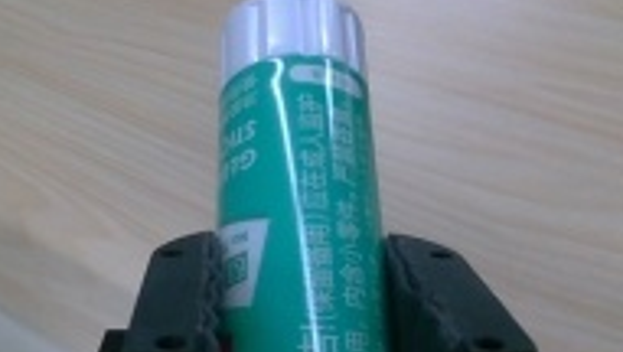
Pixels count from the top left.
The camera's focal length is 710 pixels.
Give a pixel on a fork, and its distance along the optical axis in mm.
I can't tell, because I don't see any fork.
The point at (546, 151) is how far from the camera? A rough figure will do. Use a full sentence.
The distance from the camera to the point at (546, 151) comes out to 297 millimetres.
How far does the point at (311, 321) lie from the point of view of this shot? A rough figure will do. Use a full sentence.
The range from the camera to the point at (311, 321) is 91 millimetres.
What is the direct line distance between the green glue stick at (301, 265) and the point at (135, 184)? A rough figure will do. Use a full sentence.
Measured point to point, the green glue stick at (301, 265) and the point at (135, 184) are 229 millimetres apart.
